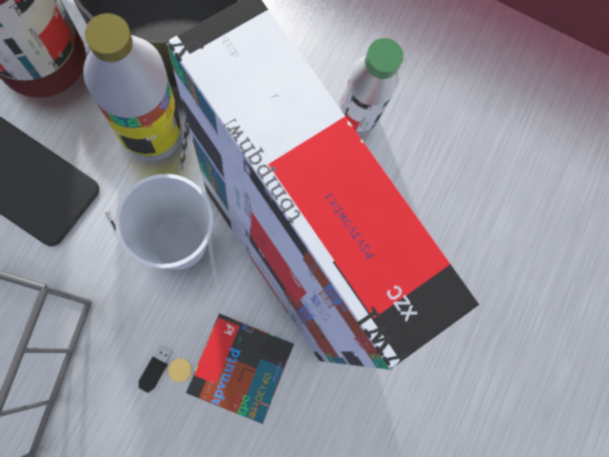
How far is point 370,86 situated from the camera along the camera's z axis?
520 mm

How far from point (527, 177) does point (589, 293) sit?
13.2 centimetres

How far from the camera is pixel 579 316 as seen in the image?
60.7cm

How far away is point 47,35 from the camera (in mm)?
522

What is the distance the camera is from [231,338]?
49.8cm

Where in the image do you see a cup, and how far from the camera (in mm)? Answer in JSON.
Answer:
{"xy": [165, 222], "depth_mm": 585}

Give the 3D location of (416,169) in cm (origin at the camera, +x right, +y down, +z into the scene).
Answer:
(11.4, -6.0, 62.3)

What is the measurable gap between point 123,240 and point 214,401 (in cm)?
14.7

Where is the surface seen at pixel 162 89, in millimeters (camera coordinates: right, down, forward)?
(-113, -110, 484)

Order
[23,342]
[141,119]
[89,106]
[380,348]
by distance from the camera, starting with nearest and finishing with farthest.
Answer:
[380,348] < [23,342] < [141,119] < [89,106]

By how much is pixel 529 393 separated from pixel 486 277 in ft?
0.39

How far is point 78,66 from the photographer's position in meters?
0.60

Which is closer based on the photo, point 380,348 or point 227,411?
point 380,348

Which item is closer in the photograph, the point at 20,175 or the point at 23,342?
the point at 23,342

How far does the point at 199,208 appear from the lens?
1.761 feet

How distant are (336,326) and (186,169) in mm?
304

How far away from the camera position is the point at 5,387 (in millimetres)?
425

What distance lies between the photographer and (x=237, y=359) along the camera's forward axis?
1.623 feet
